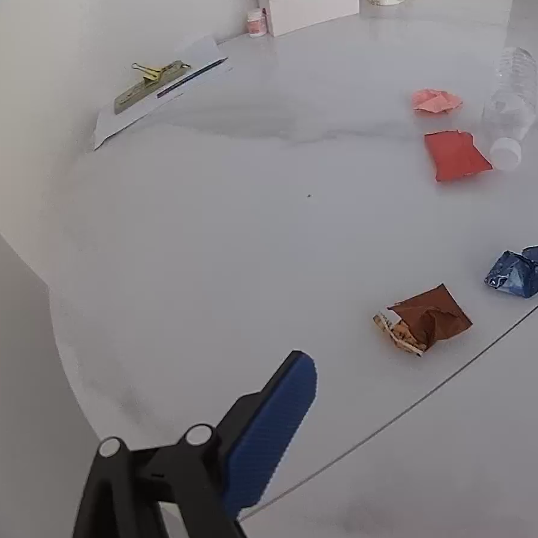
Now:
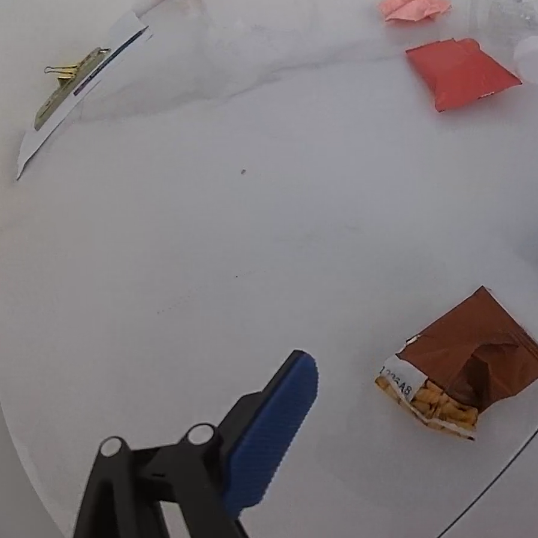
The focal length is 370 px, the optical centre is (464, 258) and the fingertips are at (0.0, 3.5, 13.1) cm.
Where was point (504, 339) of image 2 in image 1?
[448, 311]
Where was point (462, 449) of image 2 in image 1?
[413, 361]
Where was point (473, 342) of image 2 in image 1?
[430, 306]
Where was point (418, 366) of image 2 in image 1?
[398, 313]
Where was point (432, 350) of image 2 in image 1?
[407, 307]
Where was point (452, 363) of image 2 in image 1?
[416, 313]
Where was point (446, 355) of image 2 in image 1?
[414, 309]
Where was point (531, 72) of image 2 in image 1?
[499, 162]
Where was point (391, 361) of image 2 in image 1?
[383, 310]
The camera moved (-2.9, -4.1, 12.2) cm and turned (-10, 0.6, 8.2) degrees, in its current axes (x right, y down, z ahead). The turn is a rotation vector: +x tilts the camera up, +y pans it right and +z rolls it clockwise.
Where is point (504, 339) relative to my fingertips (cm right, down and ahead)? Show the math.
Same point in image 1: (448, 311)
Lens distortion: small
Corrected for the turn = (448, 311) rotated by (10, -0.6, -8.2) degrees = (447, 248)
Shift in y = 248 - 339 = -91 px
Pixels from centre = 248 - 258 = -10 px
Depth = (focal length × move down - pixels from centre × move ahead) / shift = (370 × (-4.1) - (-10) × 12.2) / (-91) = (-1517 - (-122)) / (-91) = -1395 / (-91) = 15.3 cm
Right of the camera = (x - centre x) × depth / focal length = (504 - 464) × 15.3 / 370 = 1.7 cm
Down from the camera = (y - centre y) × depth / focal length = (339 - 258) × 15.3 / 370 = 3.3 cm
Offset = (right, down, depth) - fingertips = (1.7, 3.3, 15.3) - (0.0, 3.5, 13.1) = (1.7, -0.2, 2.2) cm
Is that point where the fingertips would close? no
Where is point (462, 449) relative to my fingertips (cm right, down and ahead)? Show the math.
Same point in image 1: (413, 361)
Lens distortion: large, but it mostly cancels out here
Corrected for the turn = (413, 361) rotated by (10, -0.6, -8.2) degrees = (421, 300)
Shift in y = 300 - 449 = -149 px
Pixels from centre = 300 - 258 = 42 px
Depth = (focal length × move down - pixels from centre × move ahead) / shift = (370 × (-4.1) - 42 × 12.2) / (-149) = (-1517 - 512.4) / (-149) = -2029.4 / (-149) = 13.6 cm
Right of the camera ≈ -0.1 cm
Down from the camera ≈ 7.7 cm
Offset = (right, down, depth) - fingertips = (-0.1, 7.7, 13.6) - (0.0, 3.5, 13.1) = (-0.1, 4.2, 0.5) cm
Is that point where the fingertips would close? no
